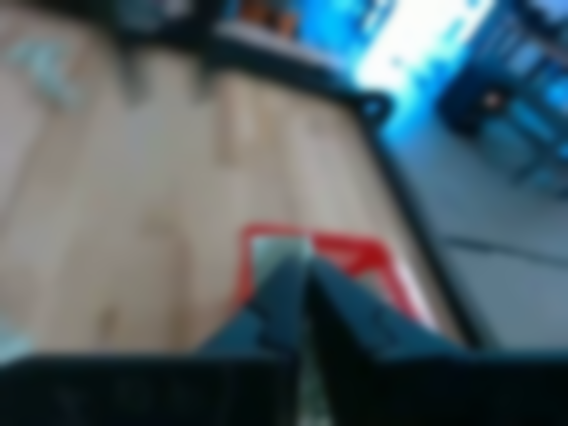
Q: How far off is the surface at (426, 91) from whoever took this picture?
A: around 369.7 cm
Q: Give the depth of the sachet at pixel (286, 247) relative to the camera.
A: around 11.1 cm
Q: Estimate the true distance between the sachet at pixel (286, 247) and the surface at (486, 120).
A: around 365.8 cm
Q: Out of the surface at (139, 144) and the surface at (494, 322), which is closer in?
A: the surface at (139, 144)
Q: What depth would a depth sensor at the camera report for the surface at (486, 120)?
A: around 325.2 cm
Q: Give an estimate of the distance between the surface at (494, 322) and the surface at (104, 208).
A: around 184.3 cm
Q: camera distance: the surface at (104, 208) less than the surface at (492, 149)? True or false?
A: true
